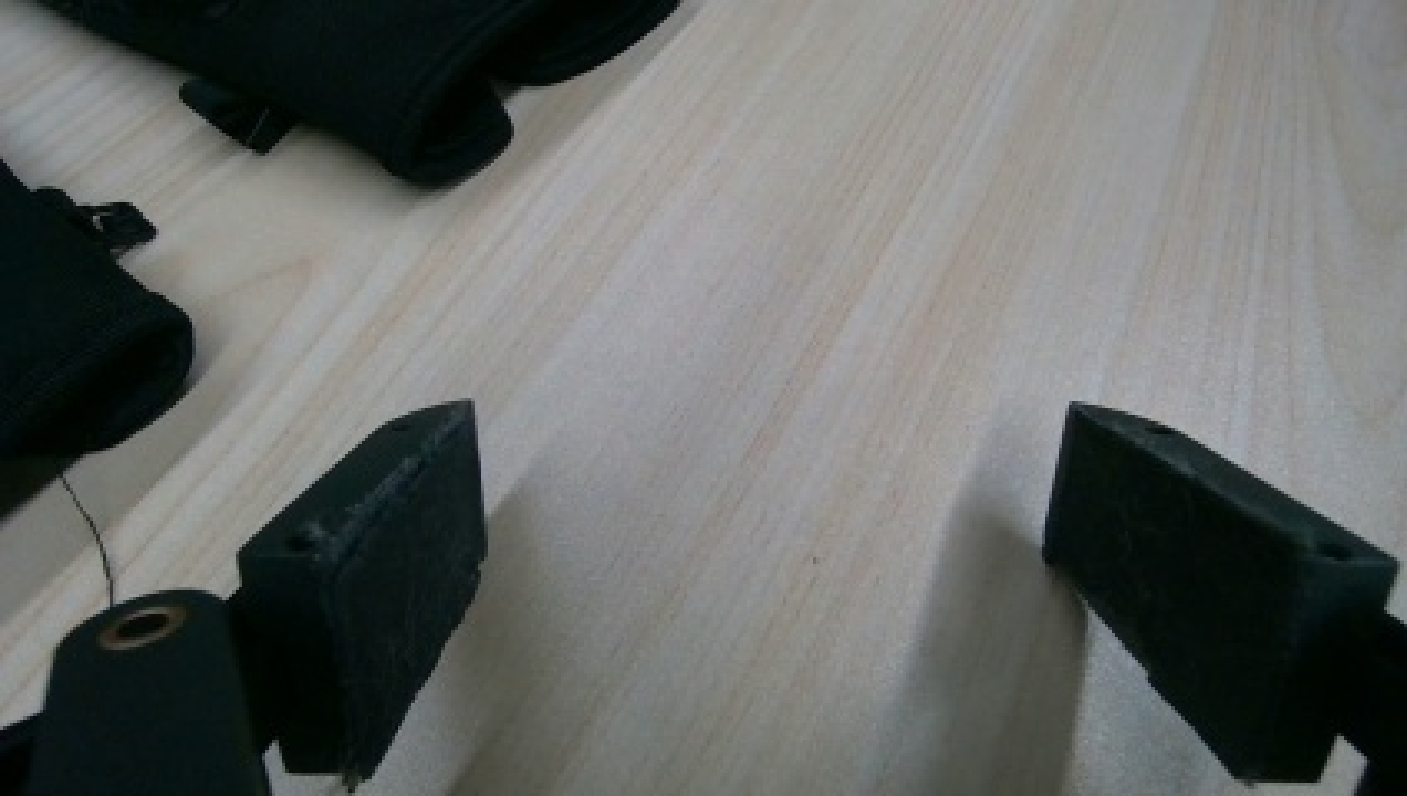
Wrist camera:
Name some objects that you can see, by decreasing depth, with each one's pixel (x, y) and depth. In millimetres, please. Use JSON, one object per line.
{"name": "black fabric strap", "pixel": [403, 81], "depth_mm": 124}
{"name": "black fabric strap", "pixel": [91, 356], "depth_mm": 99}

